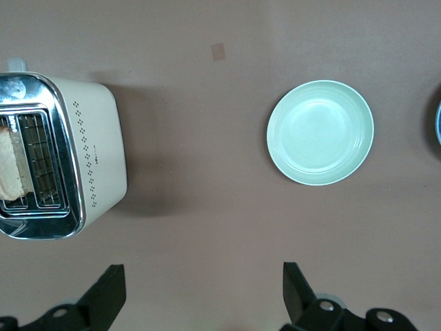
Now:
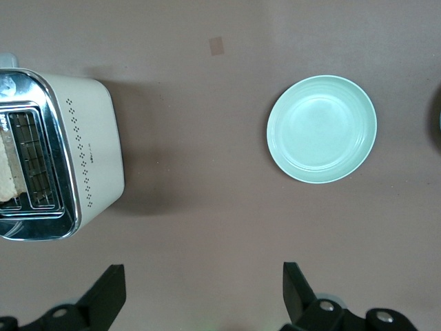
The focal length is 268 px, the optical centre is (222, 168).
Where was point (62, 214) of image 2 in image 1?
[67, 213]
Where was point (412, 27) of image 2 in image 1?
[407, 34]
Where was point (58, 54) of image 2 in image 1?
[65, 58]
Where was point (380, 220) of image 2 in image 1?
[378, 222]
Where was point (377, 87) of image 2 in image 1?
[374, 92]
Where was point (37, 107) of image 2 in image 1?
[46, 109]
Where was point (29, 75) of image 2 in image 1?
[38, 78]
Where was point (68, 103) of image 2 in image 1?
[75, 105]
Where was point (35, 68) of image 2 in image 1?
[43, 72]
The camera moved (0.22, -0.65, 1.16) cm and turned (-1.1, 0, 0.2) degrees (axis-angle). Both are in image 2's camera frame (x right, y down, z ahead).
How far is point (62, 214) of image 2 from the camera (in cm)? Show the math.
Match in image 1: (67, 213)
Lens distortion: small
Without the rotation = (67, 213) rotated by (1.1, 0, -0.2) degrees = (68, 208)
Parallax in x = 68 - 62 = 6 px, too small to triangulate
Estimated depth ≈ 39.2 cm
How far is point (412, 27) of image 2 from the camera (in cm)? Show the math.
Match in image 1: (407, 34)
Lens distortion: small
Without the rotation = (407, 34) rotated by (1.1, 0, -0.2) degrees = (408, 27)
Parallax in x = 408 - 412 = -4 px, too small to triangulate
Estimated depth ≈ 45.9 cm
